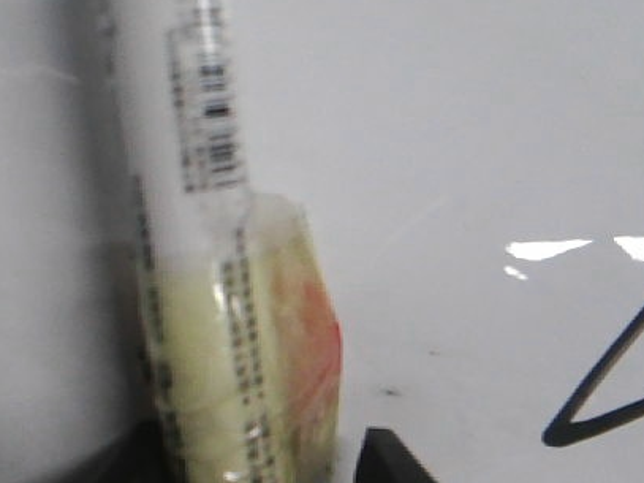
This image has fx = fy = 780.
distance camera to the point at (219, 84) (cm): 9.4
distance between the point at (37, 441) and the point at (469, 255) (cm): 7.3
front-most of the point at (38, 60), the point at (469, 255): point at (38, 60)
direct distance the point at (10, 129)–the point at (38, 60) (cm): 1.0
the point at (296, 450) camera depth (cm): 10.7
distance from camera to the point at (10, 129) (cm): 10.2
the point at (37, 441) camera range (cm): 11.0
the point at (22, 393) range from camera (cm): 10.8
